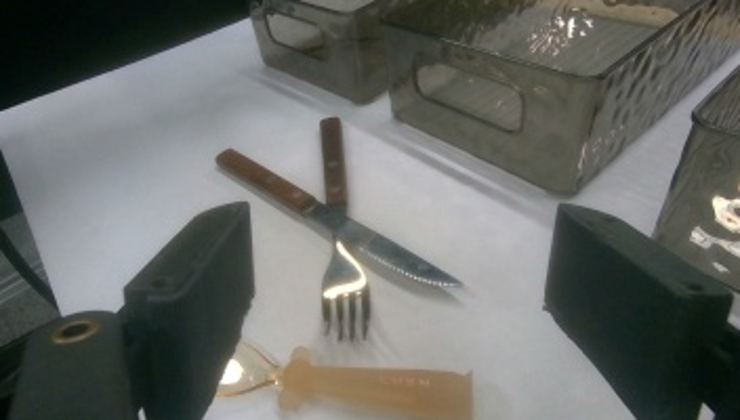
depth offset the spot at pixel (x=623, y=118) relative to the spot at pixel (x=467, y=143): -4.0 cm
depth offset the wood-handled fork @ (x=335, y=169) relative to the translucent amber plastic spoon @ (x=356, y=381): 11.2 cm
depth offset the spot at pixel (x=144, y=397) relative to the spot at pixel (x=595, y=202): -19.5 cm
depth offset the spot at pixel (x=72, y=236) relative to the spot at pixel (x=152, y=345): 23.2 cm
